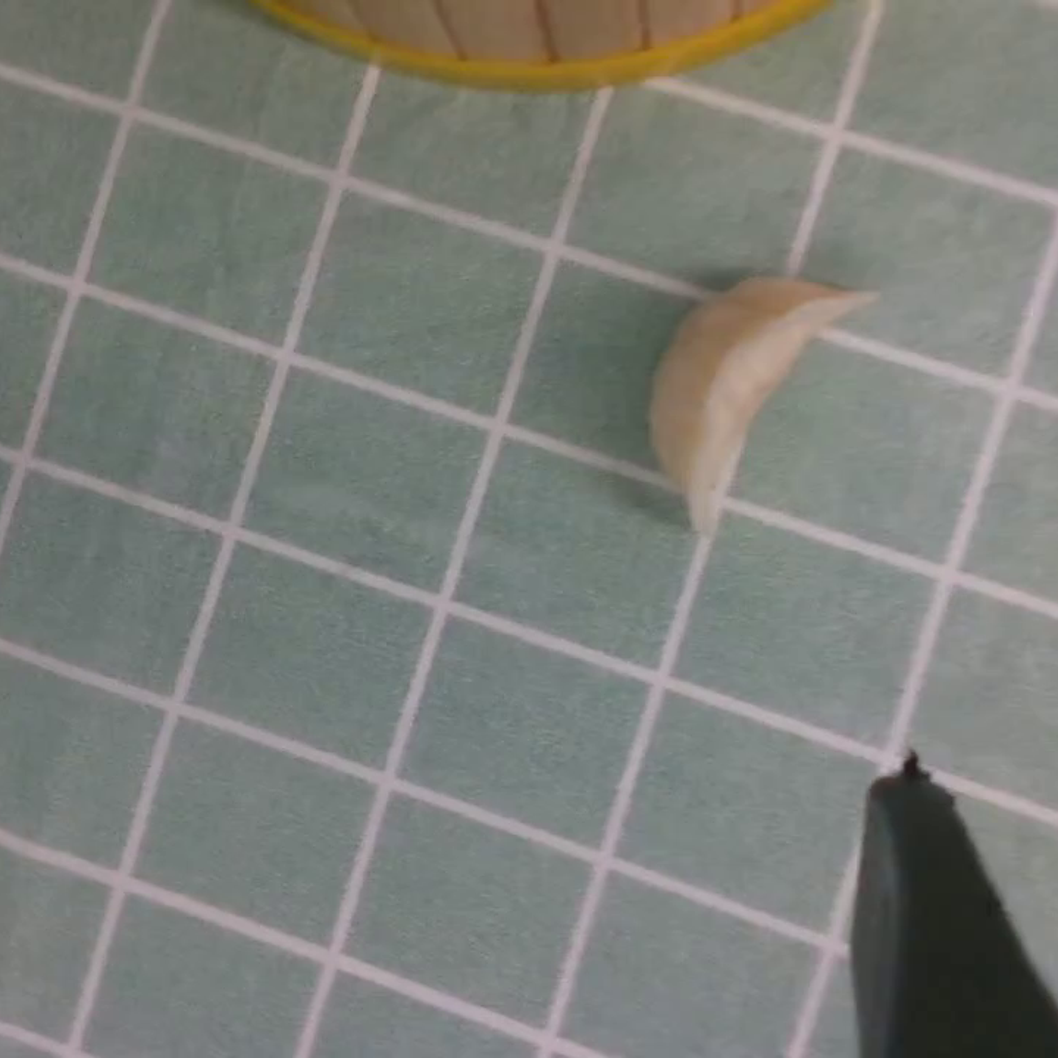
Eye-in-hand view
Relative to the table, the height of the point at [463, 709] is 0.0 centimeters.
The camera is 27.9 centimeters above the table.
